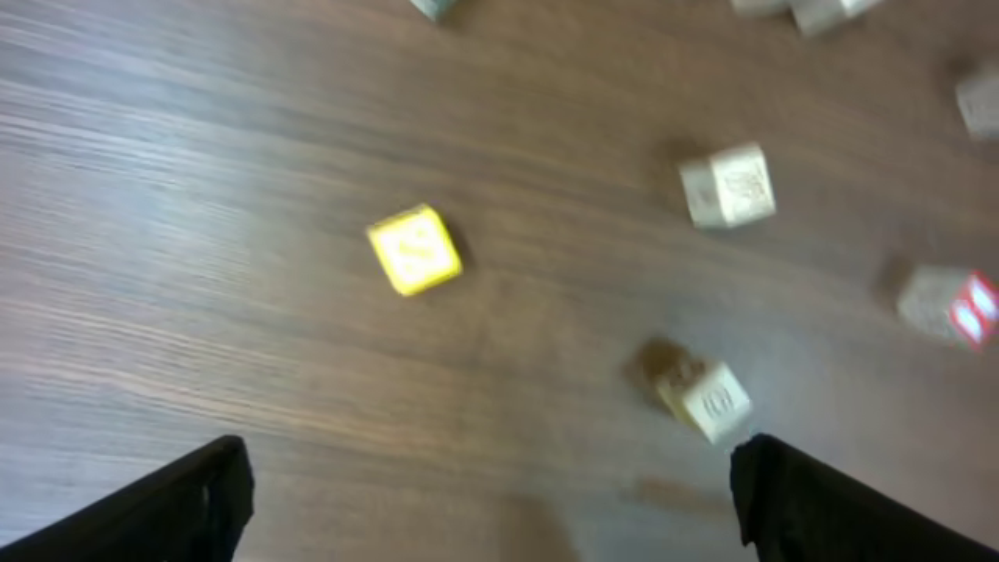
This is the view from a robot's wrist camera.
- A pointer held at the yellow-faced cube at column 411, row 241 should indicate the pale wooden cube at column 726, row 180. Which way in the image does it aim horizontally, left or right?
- right
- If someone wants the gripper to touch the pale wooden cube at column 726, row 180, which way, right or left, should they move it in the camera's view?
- right
